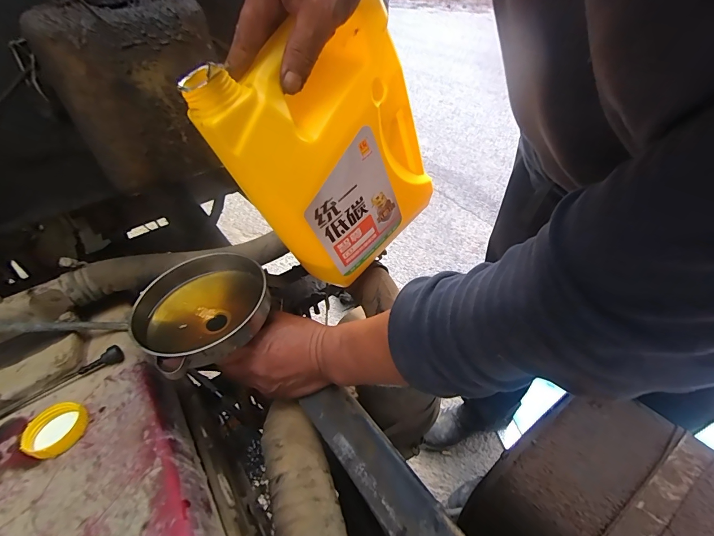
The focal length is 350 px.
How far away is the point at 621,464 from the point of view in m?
0.34

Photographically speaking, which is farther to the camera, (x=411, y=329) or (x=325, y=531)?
(x=325, y=531)

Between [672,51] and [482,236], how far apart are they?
165.3 centimetres

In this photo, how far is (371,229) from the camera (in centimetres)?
43.4

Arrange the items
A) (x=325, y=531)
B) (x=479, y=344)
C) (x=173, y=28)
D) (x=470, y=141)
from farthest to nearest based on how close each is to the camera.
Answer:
(x=470, y=141)
(x=173, y=28)
(x=325, y=531)
(x=479, y=344)

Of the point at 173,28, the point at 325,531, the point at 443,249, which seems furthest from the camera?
the point at 443,249

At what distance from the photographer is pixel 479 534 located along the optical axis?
0.33 metres

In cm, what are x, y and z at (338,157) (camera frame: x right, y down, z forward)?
(-1.8, -11.1, 35.7)

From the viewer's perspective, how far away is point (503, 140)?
8.050 ft

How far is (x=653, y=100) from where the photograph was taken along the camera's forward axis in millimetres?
157

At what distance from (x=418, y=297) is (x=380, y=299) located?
0.20m

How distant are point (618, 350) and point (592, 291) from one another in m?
0.04

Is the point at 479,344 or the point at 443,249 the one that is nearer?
the point at 479,344

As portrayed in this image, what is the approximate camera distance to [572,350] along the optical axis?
19.4cm

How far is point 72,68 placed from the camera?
32.9 centimetres

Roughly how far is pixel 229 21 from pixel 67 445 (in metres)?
0.50

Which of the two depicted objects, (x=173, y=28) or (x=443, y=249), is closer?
(x=173, y=28)

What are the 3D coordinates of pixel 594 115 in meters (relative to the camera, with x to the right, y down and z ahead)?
(0.161, -0.103, 0.238)

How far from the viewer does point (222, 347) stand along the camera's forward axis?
33.3 centimetres

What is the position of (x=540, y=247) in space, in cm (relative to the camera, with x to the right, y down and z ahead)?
(11.2, -1.3, 21.4)

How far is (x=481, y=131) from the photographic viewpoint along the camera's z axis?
251.6cm

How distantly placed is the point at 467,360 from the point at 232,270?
29.9 cm

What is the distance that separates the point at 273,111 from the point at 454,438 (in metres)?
0.98
